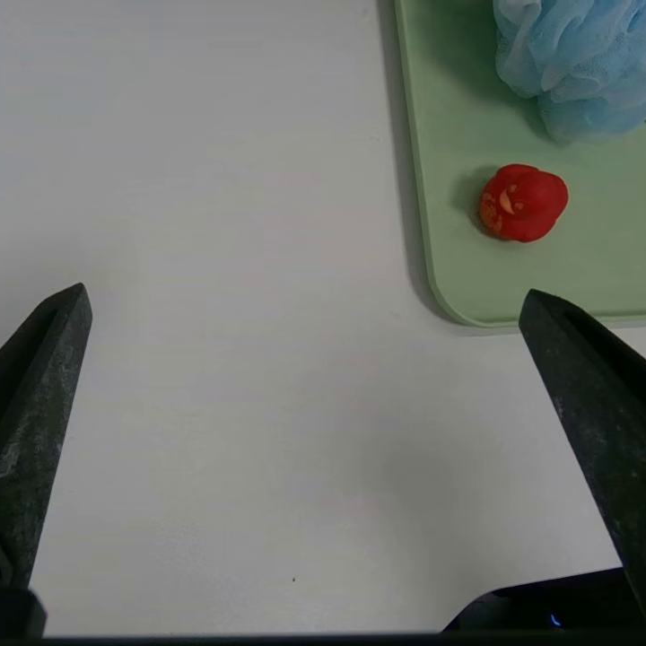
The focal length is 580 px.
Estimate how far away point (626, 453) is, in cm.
8.8
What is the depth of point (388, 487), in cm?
30.9
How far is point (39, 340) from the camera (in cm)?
10.6
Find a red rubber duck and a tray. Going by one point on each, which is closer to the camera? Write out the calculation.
Red rubber duck: at (525, 191), depth ≈ 32.5 cm
Tray: at (620, 257), depth ≈ 36.2 cm
Depths: 32.5 < 36.2
Closer to the camera: red rubber duck
